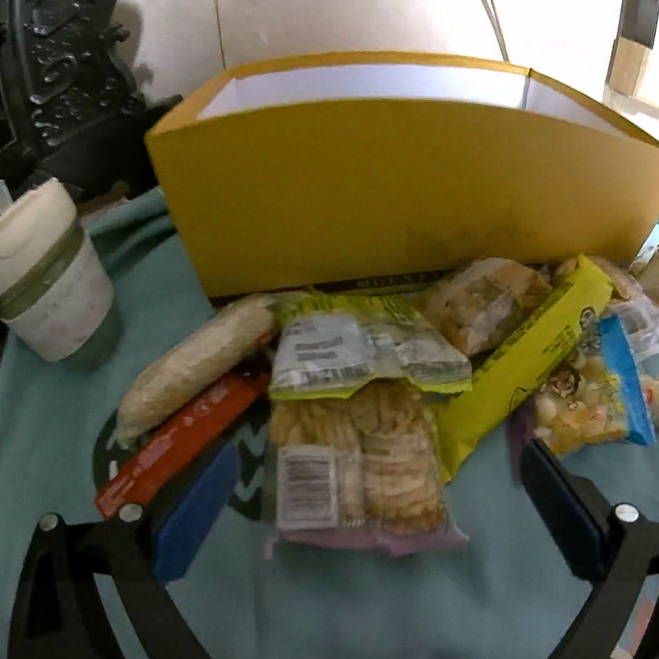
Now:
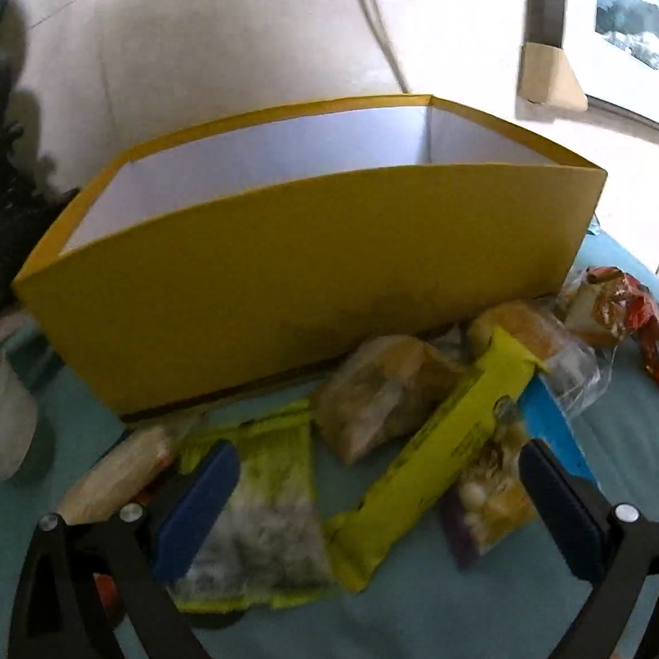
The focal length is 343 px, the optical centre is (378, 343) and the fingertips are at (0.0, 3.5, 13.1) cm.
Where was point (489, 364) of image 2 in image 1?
[577, 279]
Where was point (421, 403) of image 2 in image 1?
[525, 318]
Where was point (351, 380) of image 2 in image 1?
[465, 289]
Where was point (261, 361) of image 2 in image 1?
[367, 262]
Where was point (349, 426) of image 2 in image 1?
[465, 328]
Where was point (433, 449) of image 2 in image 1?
[528, 345]
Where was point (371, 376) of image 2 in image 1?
[485, 288]
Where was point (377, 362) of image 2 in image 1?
[491, 277]
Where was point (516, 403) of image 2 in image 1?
[598, 322]
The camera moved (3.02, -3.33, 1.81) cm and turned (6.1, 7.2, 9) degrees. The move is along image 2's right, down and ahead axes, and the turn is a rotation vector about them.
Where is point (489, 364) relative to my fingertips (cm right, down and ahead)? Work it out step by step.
In image 1: (577, 279)
Lens distortion: too large to triangulate
Estimated depth ≈ 13.9 cm
Right of the camera ≈ 4.7 cm
Down from the camera ≈ 0.9 cm
From the fingertips = (right, down, depth) - fingertips = (4.7, 0.9, 13.9) - (0.0, 3.5, 13.1) = (4.7, -2.6, 0.8) cm
Between the fingers? no
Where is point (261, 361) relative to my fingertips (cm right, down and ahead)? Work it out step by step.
In image 1: (367, 262)
Lens distortion: too large to triangulate
Estimated depth ≈ 17.0 cm
Right of the camera ≈ -6.0 cm
Down from the camera ≈ 0.9 cm
From the fingertips = (right, down, depth) - fingertips = (-6.0, 0.9, 17.0) - (0.0, 3.5, 13.1) = (-6.0, -2.6, 3.9) cm
Between the fingers? no
